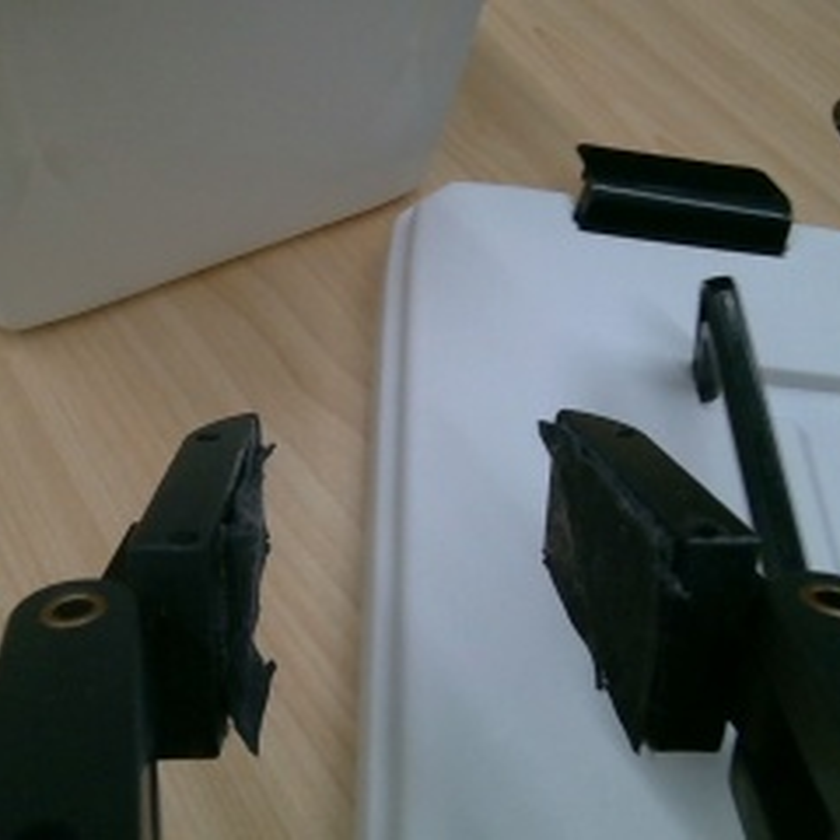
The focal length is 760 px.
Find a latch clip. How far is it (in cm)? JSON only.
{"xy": [680, 197], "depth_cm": 23.3}
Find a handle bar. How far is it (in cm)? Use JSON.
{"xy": [754, 428], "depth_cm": 18.7}
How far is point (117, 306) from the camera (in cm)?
23.1
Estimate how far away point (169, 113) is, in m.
0.178
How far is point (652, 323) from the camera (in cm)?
22.3
